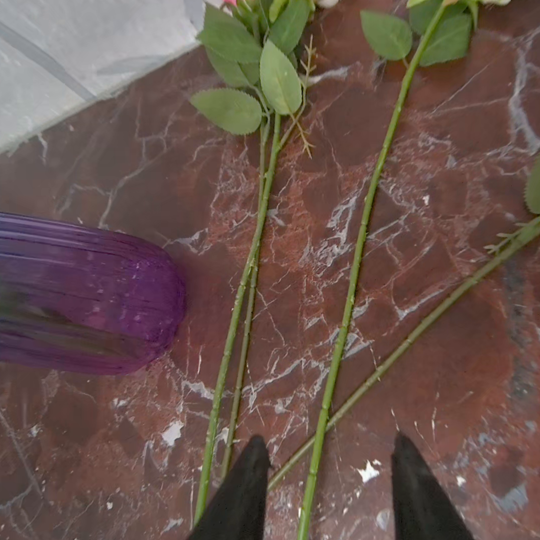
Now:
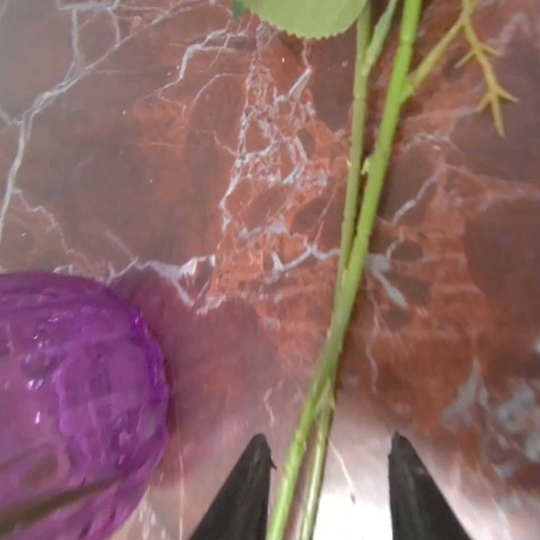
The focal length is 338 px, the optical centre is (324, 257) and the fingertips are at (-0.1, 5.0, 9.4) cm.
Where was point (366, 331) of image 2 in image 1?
[270, 239]
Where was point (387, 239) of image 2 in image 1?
[276, 202]
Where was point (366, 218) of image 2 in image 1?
[265, 193]
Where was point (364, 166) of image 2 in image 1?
[264, 175]
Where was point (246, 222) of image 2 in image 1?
[221, 210]
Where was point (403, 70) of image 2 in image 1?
[276, 141]
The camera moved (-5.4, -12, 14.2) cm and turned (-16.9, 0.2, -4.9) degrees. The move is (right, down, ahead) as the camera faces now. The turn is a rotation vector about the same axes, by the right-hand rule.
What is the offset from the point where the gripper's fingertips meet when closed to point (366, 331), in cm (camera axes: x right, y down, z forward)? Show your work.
In image 1: (270, 239)
Lens distortion: small
Corrected for the turn = (270, 239) rotated by (16.9, -0.2, 4.9) degrees = (272, 129)
Parallax in y = 129 - 331 = -202 px
Pixels from centre = 129 - 257 = -128 px
Depth = (focal length × move down - pixels from centre × move ahead) / parallax = (338 × (-12) - (-128) × 14.2) / (-202) = (-4056 - (-1817.6)) / (-202) = -2238.4 / (-202) = 11.1 cm
Right of the camera = (x - centre x) × depth / focal length = (366 - 324) × 11.1 / 338 = 1.4 cm
Down from the camera = (y - centre y) × depth / focal length = (331 - 257) × 11.1 / 338 = 2.4 cm
From the fingertips = (right, down, depth) - fingertips = (1.4, 2.4, 11.1) - (-0.1, 5.0, 9.4) = (1.5, -2.6, 1.7) cm
Is that point where the fingertips would close? no
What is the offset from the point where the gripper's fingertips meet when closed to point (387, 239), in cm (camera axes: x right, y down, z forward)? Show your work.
In image 1: (276, 202)
Lens distortion: small
Corrected for the turn = (276, 202) rotated by (16.9, -0.2, 4.9) degrees = (280, 87)
Parallax in y = 87 - 239 = -152 px
Pixels from centre = 87 - 257 = -170 px
Depth = (focal length × move down - pixels from centre × move ahead) / parallax = (338 × (-12) - (-170) × 14.2) / (-152) = (-4056 - (-2414)) / (-152) = -1642 / (-152) = 10.8 cm
Right of the camera = (x - centre x) × depth / focal length = (387 - 324) × 10.8 / 338 = 2.0 cm
Down from the camera = (y - centre y) × depth / focal length = (239 - 257) × 10.8 / 338 = -0.6 cm
From the fingertips = (right, down, depth) - fingertips = (2.0, -0.6, 10.8) - (-0.1, 5.0, 9.4) = (2.1, -5.6, 1.4) cm
Is that point where the fingertips would close? no
